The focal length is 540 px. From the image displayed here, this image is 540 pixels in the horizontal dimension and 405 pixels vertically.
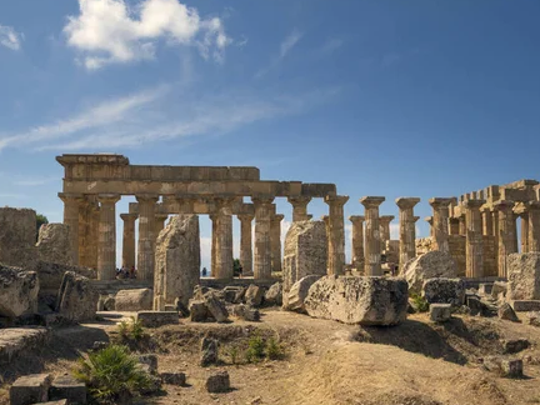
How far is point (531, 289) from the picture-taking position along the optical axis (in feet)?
57.3

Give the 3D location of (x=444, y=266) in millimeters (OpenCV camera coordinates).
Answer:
(5616, 2077, 17284)

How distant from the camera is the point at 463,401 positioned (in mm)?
6822

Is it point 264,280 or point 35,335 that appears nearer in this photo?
point 35,335

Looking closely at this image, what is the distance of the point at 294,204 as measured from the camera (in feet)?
101

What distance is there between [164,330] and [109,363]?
3868mm

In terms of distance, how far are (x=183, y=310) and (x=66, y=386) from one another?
6816 millimetres

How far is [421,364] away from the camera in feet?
27.8

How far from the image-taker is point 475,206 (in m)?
32.3

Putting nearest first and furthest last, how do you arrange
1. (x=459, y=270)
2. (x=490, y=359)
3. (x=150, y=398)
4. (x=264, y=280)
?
1. (x=150, y=398)
2. (x=490, y=359)
3. (x=264, y=280)
4. (x=459, y=270)

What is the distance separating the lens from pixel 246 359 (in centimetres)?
1138

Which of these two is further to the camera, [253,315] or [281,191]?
[281,191]

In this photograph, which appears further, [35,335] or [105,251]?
[105,251]

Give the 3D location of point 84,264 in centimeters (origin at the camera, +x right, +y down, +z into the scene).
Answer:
(-1069, 359, 3151)

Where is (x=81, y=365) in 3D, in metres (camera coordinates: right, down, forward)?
(-3.23, 2.81, 9.33)

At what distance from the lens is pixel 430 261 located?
17.2 meters

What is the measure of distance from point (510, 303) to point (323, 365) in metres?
9.26

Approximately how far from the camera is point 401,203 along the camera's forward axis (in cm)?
3223

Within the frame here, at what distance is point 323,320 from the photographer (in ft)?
43.6

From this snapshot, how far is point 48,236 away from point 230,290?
6.27 meters

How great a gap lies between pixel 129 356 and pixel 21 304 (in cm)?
306

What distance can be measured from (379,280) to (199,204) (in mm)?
23147

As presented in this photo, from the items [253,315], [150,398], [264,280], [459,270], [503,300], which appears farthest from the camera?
[459,270]
